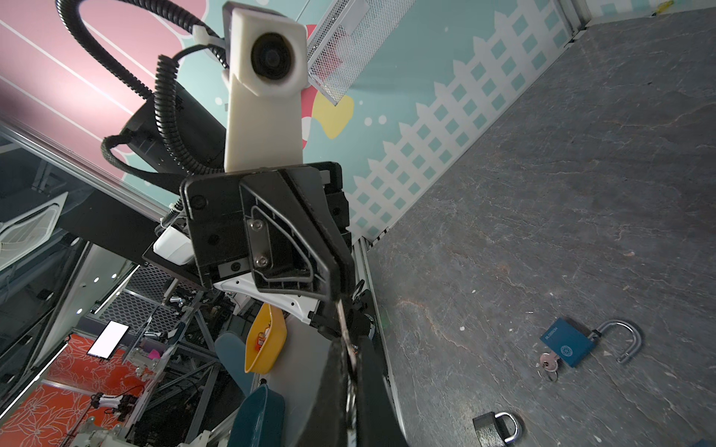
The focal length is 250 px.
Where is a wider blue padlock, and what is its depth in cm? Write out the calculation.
Pixel: (565, 340)
Edge pixels: (556, 353), (578, 330)
Apparent span = sqrt((578 - 556)^2 + (353 - 330)^2) = 32 px
Real span: about 3.4 cm
Depth = focal length * real span / apparent span = 250 * 3.4 / 32 = 26.6 cm
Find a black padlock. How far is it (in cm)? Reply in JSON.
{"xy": [490, 430], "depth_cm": 30.1}
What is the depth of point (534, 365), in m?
0.306
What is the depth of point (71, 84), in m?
0.553
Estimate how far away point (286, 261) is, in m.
0.148
